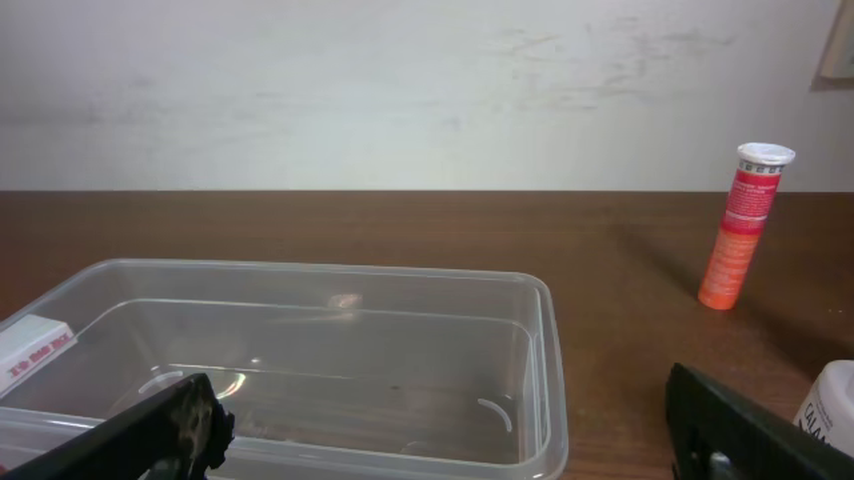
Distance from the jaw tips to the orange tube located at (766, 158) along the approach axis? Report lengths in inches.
Approx. 9 in
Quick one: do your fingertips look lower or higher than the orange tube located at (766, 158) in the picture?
Lower
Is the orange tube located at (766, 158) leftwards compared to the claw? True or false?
False
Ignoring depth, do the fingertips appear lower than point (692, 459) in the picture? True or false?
False
